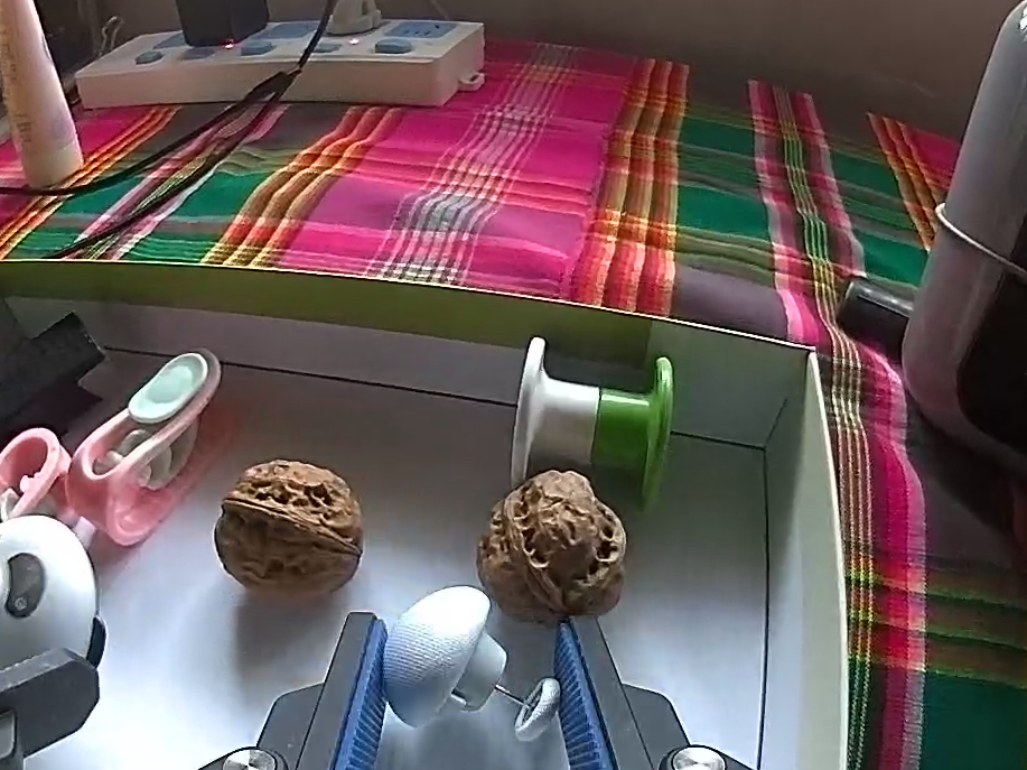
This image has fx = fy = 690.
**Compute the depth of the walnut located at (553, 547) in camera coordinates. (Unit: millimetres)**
Roughly 120 millimetres.

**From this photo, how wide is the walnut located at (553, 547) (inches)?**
Looks like 1.1 inches.

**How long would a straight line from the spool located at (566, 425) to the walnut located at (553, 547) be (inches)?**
Somewhere around 1.1 inches.

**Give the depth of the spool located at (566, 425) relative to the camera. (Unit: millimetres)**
I'd say 136 millimetres.

